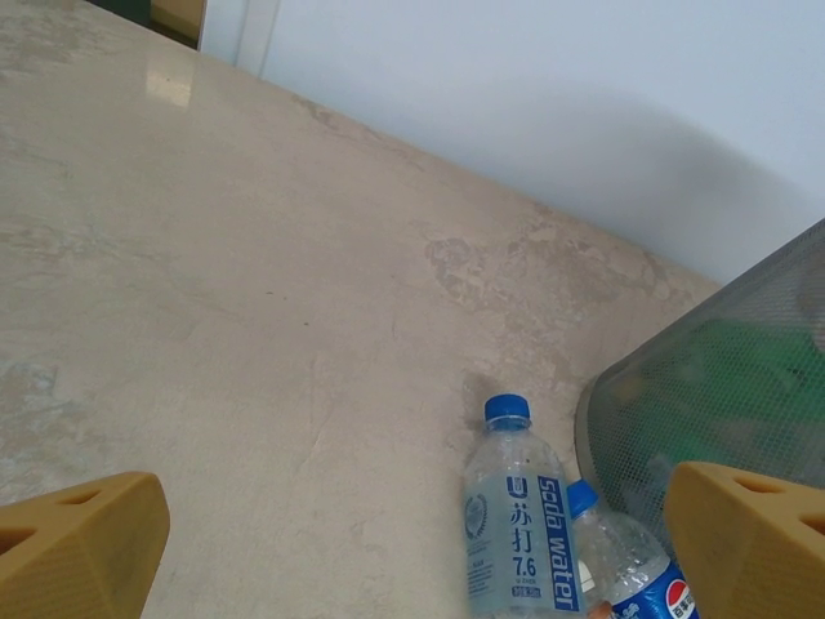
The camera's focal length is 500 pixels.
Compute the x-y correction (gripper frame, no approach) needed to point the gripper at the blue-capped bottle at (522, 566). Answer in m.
right by 0.063 / down by 0.181
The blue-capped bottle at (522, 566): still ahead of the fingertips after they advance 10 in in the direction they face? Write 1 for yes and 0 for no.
0
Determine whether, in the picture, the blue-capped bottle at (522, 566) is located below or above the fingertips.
below
